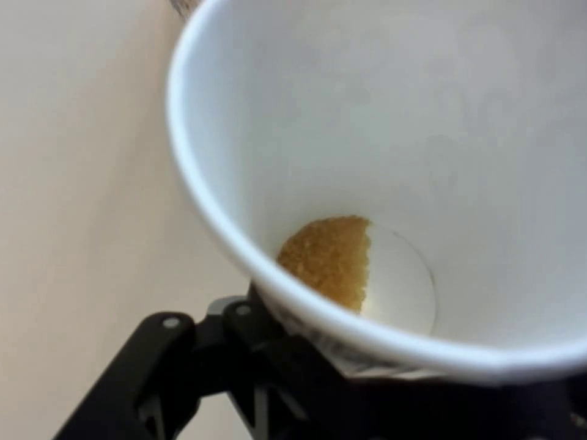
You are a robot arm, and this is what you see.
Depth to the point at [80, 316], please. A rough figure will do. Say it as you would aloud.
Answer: Two hundred sixty-two millimetres.
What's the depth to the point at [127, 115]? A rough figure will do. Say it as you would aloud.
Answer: Two hundred fifty millimetres.
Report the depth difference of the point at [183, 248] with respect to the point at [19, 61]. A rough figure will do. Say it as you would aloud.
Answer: Forty-seven millimetres.
